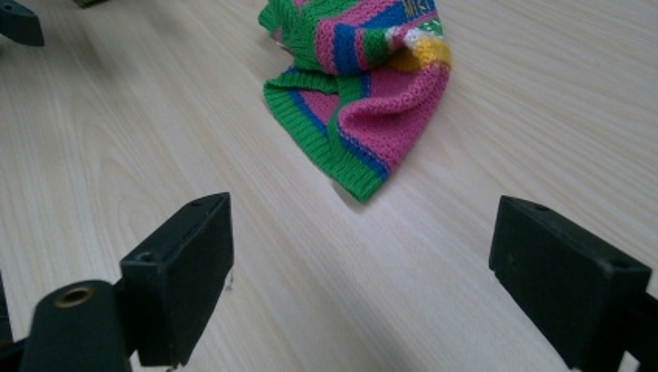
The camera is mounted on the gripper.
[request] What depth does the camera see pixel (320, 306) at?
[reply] Approx. 161 mm.
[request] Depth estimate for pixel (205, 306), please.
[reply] Approx. 79 mm.
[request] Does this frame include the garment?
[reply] Yep.
